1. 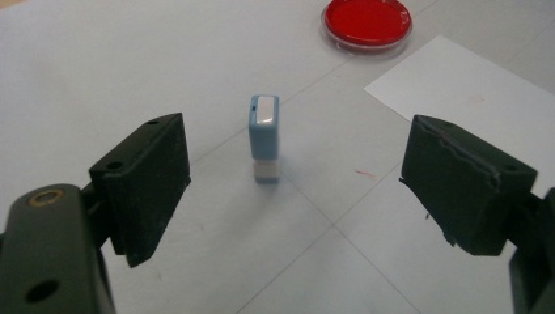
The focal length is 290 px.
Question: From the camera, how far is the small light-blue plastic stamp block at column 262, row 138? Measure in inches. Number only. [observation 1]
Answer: 5.5

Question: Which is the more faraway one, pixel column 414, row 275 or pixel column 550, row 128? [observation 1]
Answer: pixel column 550, row 128

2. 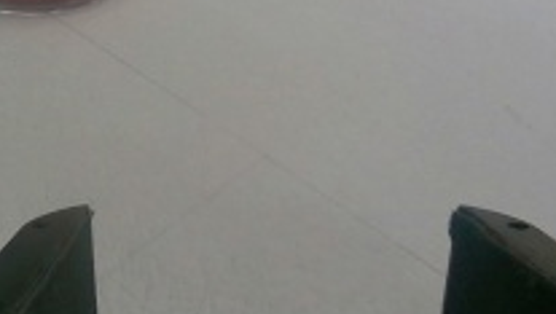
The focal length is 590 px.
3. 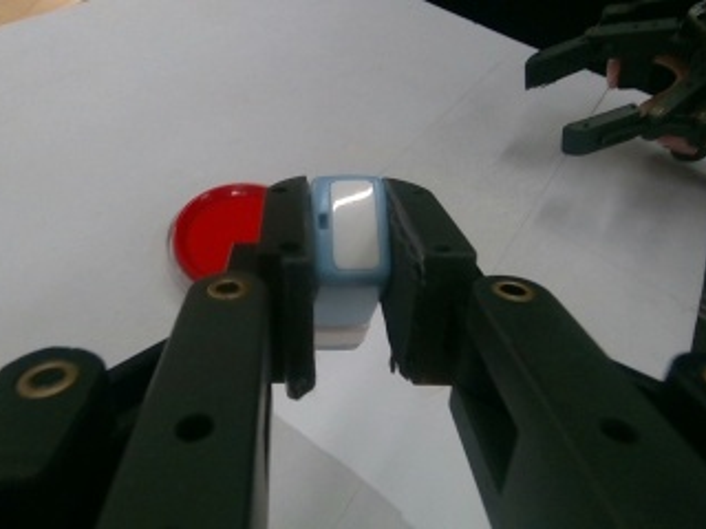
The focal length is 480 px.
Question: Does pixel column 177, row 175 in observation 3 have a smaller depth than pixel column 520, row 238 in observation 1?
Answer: nope

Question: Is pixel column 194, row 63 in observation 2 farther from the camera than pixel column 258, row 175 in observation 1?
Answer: yep

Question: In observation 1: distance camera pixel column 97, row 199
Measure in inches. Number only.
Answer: 2.8

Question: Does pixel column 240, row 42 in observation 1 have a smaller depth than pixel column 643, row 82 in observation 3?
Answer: yep

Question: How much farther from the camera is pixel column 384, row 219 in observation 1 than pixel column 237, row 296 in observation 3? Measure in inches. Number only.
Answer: 3.7

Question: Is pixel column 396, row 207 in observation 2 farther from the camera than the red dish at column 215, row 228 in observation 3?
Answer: nope

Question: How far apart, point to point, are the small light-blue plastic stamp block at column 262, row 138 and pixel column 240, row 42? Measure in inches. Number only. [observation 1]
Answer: 6.0

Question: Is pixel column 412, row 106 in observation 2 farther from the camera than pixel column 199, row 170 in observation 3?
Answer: nope

